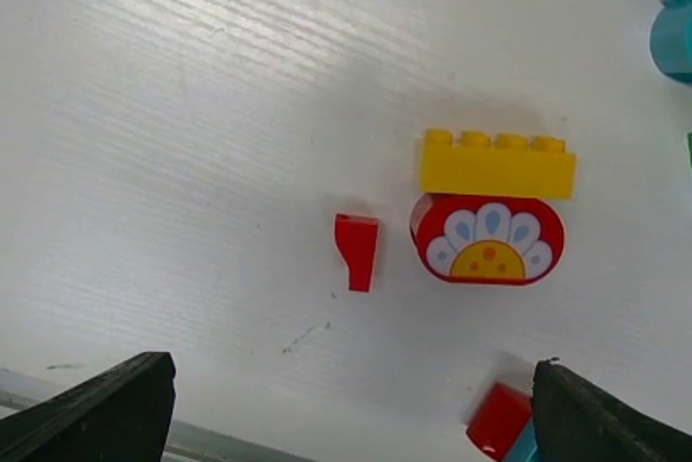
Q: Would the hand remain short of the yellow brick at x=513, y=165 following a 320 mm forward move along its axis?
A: No.
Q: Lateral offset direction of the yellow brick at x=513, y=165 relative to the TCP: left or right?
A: Right.
